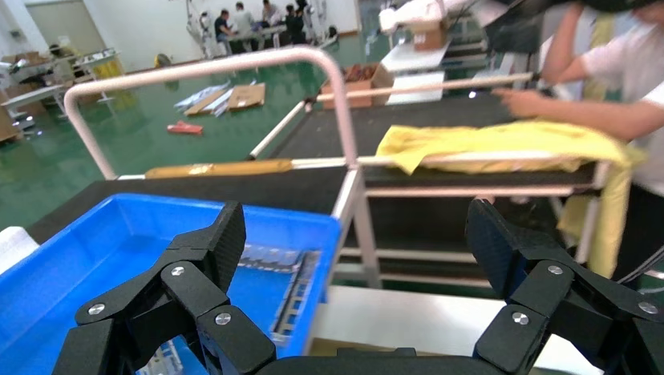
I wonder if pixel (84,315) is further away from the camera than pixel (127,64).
nope
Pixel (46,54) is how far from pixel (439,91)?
7.13 m
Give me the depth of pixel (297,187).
0.69 m
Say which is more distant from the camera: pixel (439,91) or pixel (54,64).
pixel (54,64)
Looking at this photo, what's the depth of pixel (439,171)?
1.05 m
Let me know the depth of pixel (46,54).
5.96 m
